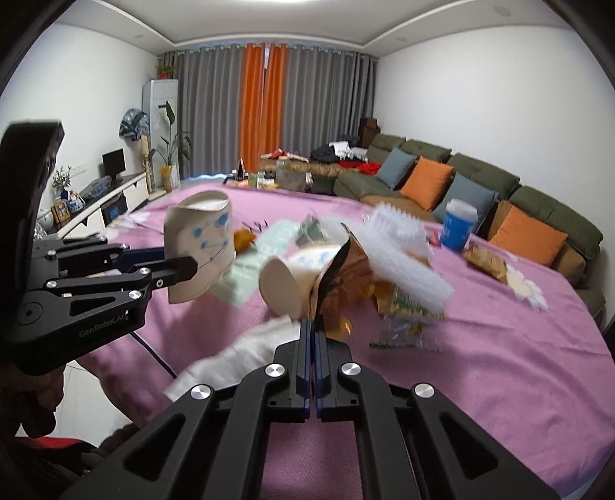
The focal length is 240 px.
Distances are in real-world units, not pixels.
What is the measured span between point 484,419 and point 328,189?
2503mm

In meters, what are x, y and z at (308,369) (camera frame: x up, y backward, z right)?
(-0.039, -0.083, 0.000)

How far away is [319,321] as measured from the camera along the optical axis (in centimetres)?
11.8

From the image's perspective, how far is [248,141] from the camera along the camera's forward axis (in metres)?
3.20

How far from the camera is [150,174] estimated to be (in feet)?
8.17

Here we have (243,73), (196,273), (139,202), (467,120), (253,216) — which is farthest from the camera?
(243,73)

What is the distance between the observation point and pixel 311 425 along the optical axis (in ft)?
0.39

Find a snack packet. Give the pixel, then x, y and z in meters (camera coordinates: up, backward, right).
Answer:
(484, 262), at (0.007, -0.285, 0.264)

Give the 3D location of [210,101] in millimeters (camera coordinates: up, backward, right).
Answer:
(2506, -2707, -1505)

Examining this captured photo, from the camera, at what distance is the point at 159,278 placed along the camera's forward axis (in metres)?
0.12

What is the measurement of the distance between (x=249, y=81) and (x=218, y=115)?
70.5 centimetres

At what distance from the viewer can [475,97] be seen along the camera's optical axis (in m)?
1.29

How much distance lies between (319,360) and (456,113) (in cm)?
254.8

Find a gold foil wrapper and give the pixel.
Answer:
[342,277]

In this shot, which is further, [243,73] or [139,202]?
[243,73]

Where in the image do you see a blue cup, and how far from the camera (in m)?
(459,227), 0.313 m

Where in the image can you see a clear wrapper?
(408, 327)

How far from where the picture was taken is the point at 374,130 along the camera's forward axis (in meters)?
3.07

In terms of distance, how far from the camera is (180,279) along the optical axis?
0.14 meters

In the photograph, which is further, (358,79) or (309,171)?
(358,79)

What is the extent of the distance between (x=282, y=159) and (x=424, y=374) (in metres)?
1.89
